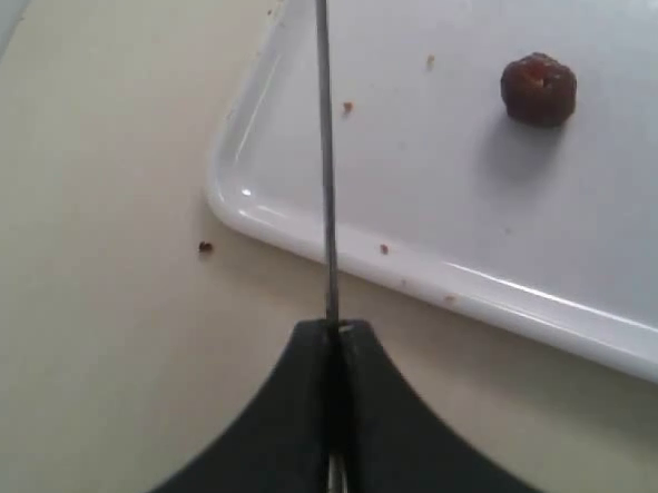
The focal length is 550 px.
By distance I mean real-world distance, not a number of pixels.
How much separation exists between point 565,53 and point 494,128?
0.040 m

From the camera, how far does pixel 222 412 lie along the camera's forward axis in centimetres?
21.2

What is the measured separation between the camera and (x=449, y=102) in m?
0.216

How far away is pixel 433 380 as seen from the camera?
19.3 cm

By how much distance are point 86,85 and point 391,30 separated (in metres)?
0.159

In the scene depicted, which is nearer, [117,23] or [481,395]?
[481,395]

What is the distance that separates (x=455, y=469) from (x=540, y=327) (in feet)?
0.407

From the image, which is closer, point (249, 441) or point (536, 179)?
point (249, 441)

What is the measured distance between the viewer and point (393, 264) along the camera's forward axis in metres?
0.201

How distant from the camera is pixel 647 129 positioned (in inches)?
7.57

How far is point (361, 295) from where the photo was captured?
0.683ft

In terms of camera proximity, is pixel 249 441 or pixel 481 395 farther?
pixel 481 395

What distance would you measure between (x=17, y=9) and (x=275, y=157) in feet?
0.658

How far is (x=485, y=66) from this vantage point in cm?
21.6

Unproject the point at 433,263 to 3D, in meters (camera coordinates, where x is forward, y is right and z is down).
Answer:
(0.200, 0.038, 0.006)

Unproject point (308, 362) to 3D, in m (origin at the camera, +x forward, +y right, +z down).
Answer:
(0.096, -0.003, 0.020)

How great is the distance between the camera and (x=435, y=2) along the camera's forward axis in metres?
0.231

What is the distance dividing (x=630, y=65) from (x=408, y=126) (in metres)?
0.083

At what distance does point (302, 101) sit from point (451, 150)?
0.070 m

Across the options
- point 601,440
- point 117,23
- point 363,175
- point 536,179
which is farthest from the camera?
point 117,23

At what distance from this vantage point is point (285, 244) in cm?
21.6

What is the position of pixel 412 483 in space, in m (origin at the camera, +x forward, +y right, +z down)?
(0.063, 0.009, 0.026)

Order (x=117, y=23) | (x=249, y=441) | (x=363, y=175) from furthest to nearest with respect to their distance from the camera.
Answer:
(x=117, y=23) → (x=363, y=175) → (x=249, y=441)
